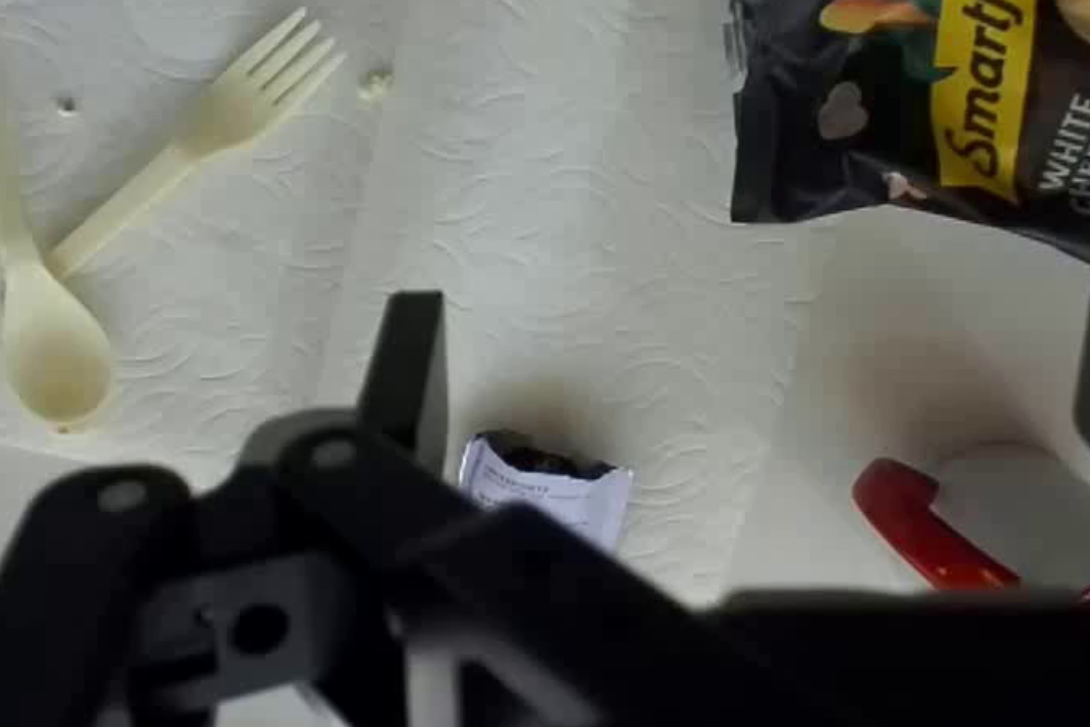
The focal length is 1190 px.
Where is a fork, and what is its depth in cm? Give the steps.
Position in the image: (282, 68)
Edges: (50, 268), (309, 46)
Span in the image = √((309 - 50)² + (268 - 46)²) = 341 px
Physical span ≈ 11.4 cm
Distance = focal length · physical span / span in the image = 1190 · 11.4 / 341 = 39.8 cm
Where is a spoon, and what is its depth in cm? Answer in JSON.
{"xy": [59, 355], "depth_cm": 40.1}
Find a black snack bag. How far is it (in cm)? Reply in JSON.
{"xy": [987, 63], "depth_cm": 35.8}
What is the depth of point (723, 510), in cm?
42.5
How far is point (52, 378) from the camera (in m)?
0.402
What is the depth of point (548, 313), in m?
0.409
